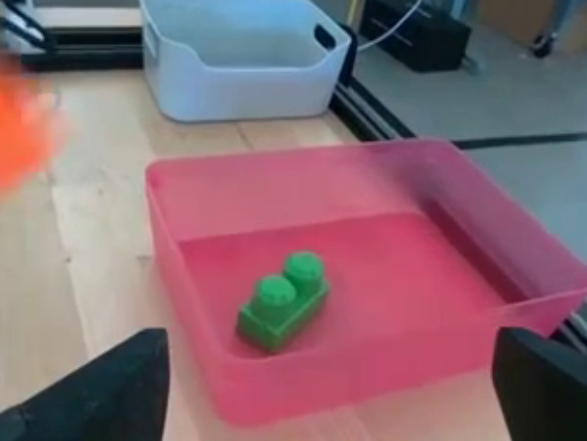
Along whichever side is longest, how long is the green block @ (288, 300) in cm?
about 6.6 cm
